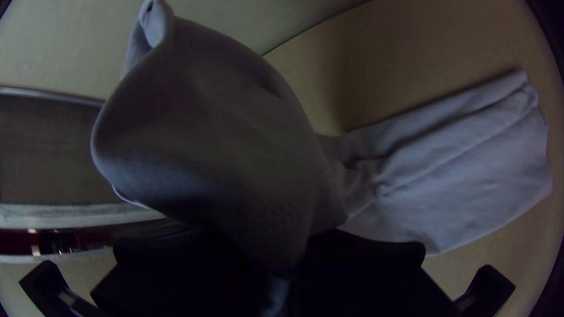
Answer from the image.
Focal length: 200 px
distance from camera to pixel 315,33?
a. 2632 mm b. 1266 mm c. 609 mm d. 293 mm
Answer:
d
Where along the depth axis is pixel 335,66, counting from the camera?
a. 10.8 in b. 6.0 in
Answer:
a
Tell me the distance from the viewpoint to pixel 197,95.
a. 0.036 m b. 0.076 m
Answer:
b
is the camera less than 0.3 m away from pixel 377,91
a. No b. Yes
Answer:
b
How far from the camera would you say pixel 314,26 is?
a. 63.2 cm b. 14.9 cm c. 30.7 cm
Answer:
c
